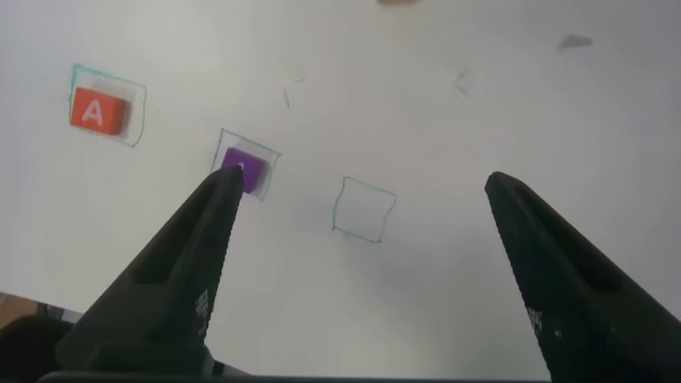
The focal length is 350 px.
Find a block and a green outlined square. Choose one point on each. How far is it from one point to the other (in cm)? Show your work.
Block: at (98, 113), depth: about 26.3 cm
Green outlined square: at (90, 79), depth: about 27.2 cm
Gap in the image plane: about 3.2 cm
Depth gap = 27.2 - 26.3 = 0.9 cm
Total distance = sqrt(gap in the image plane^2 + depth gap^2) = sqrt(3.2^2 + 0.9^2) = 3.3 cm
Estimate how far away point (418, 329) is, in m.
0.336
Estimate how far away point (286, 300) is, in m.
0.320
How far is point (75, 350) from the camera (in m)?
0.062
